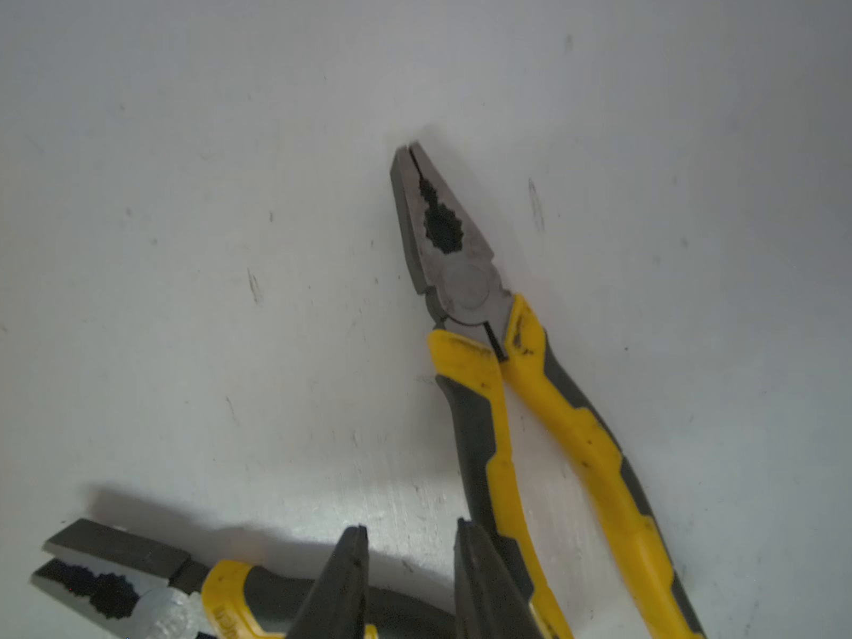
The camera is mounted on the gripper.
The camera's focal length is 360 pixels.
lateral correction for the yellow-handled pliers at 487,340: right
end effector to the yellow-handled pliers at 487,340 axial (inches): 1.4
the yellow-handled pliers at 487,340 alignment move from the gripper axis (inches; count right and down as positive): 1.1, -1.4
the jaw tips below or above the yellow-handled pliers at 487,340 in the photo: below
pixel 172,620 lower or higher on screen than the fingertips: lower
